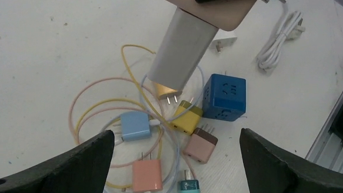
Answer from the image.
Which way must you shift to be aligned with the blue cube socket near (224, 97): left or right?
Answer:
right
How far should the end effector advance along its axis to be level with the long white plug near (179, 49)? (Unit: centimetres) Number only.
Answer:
3.6
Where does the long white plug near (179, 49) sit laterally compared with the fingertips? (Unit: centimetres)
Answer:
right: 0.2
